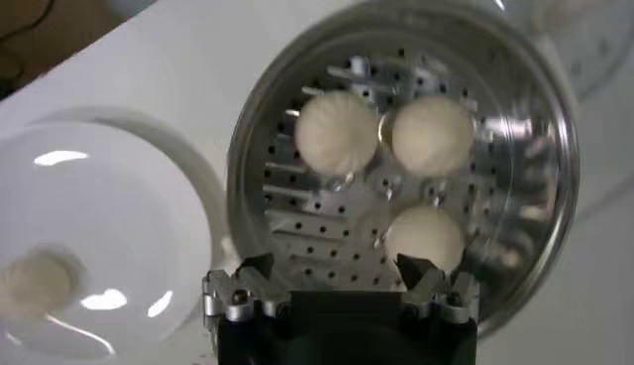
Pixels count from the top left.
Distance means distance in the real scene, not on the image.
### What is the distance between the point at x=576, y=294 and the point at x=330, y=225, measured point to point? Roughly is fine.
50 centimetres.

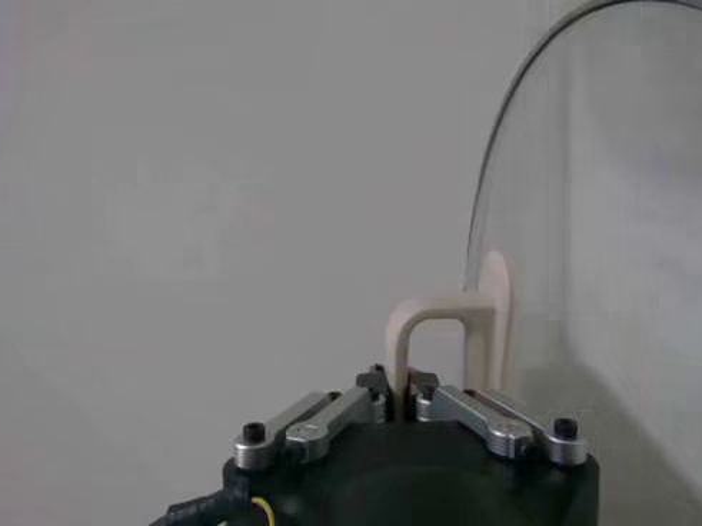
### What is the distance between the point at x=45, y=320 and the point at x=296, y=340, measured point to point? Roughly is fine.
28 centimetres.

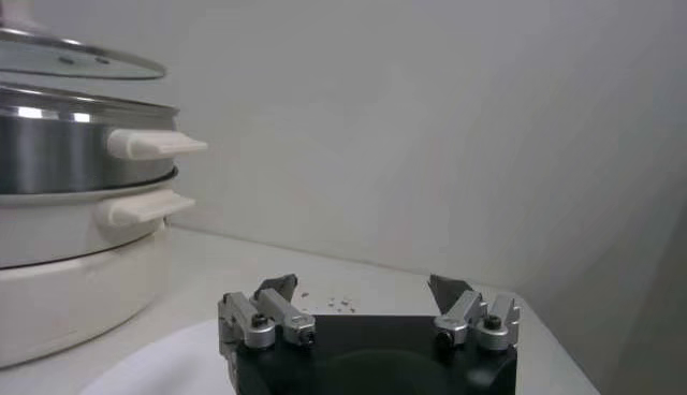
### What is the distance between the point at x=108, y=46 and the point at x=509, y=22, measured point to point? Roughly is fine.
67 centimetres.

